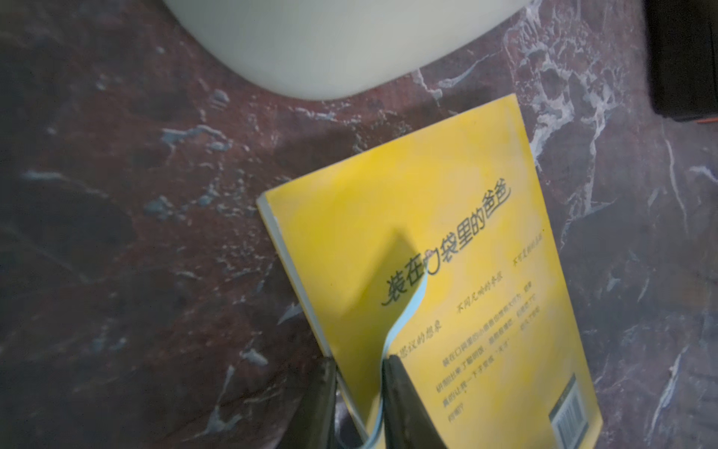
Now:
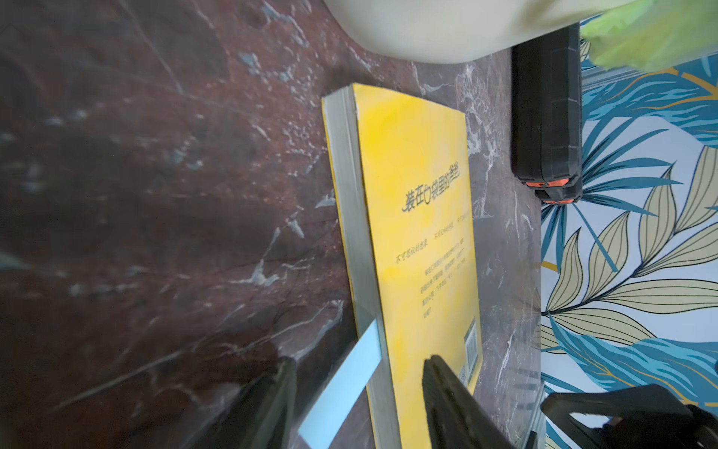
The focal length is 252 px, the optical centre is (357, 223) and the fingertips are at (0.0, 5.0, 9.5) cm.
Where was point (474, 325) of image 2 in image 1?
[573, 387]
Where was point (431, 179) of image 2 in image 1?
[439, 237]
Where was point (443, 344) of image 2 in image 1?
[497, 441]
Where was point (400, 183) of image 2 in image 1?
[377, 271]
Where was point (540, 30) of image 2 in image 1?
out of view
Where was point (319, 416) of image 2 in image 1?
out of view
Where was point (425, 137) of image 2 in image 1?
[421, 184]
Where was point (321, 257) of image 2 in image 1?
[297, 375]
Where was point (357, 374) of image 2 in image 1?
out of view
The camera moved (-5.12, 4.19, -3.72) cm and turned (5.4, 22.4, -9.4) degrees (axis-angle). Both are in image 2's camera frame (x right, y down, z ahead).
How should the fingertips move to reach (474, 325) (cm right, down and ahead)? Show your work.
Match in image 1: (573, 387)
Lens distortion: small
Corrected for the turn = (573, 387) rotated by (-5.4, -22.4, 9.4) degrees = (423, 408)
Parallax in y = 408 − 325 = 83 px
Pixels from centre = 408 − 223 = 185 px
Depth = (focal length × move down − pixels from centre × move ahead) / parallax = (252 × 4.19 − 185 × (-3.72)) / 83 = (1055.88 − (-688.2)) / 83 = 1744.08 / 83 = 21.0 cm
Right of the camera ≈ 9.8 cm
Down from the camera ≈ 8.0 cm
Offset = (right, down, depth) − fingertips = (9.8, 8.0, 21.0) − (0.0, 5.0, 9.5) = (9.8, 3.0, 11.5) cm
Between the fingers? no
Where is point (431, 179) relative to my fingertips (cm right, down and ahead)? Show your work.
Match in image 1: (439, 237)
Lens distortion: small
Corrected for the turn = (439, 237) rotated by (-5.4, -22.4, 9.4) degrees = (333, 265)
Parallax in x = 333 − 431 = -98 px
Pixels from centre = 333 − 357 = -24 px
Depth = (focal length × move right − pixels from centre × move ahead) / parallax = (252 × (-5.12) − (-24) × (-3.72)) / (-98) = (-1290.24 − 89.28) / (-98) = -1379.52 / (-98) = 14.1 cm
Right of the camera ≈ 4.1 cm
Down from the camera ≈ -2.3 cm
Offset = (right, down, depth) − fingertips = (4.1, -2.3, 14.1) − (0.0, 5.0, 9.5) = (4.1, -7.3, 4.6) cm
Between the fingers? no
